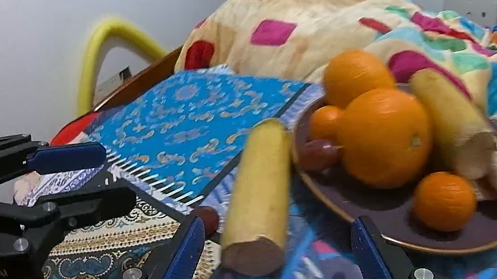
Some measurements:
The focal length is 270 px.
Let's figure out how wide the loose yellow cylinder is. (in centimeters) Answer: 3.3
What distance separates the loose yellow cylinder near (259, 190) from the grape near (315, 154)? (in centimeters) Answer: 4.0
